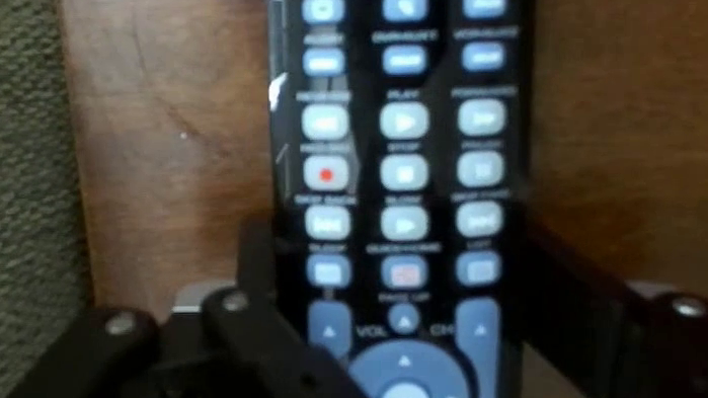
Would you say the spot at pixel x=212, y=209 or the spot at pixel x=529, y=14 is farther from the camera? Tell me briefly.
The spot at pixel x=212, y=209, by depth.

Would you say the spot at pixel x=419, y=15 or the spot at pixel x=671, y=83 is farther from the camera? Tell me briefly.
The spot at pixel x=671, y=83, by depth.

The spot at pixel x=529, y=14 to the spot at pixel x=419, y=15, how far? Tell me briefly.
About 21 mm.

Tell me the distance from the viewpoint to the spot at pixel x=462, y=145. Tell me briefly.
Estimated at 144 mm.

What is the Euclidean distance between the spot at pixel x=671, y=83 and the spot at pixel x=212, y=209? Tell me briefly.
That's roughly 103 mm.

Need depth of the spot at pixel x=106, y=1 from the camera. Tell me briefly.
Maybe 160 mm.

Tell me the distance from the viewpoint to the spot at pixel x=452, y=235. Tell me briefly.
Maybe 148 mm.

